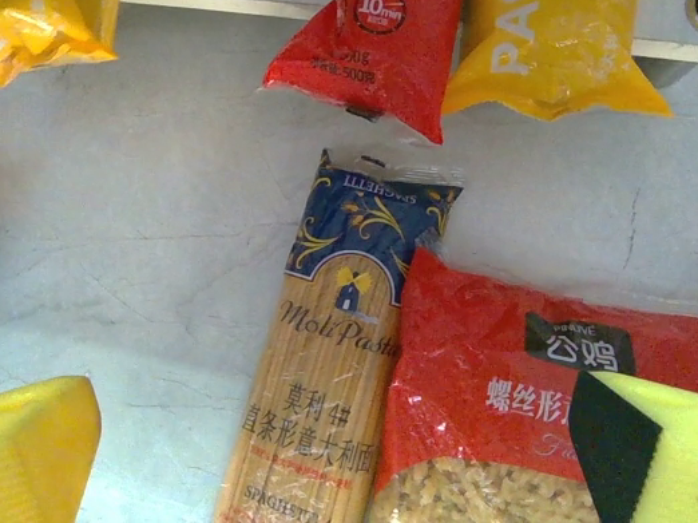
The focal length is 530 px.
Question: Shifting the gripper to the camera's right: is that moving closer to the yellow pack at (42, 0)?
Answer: no

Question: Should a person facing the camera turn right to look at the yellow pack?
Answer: yes

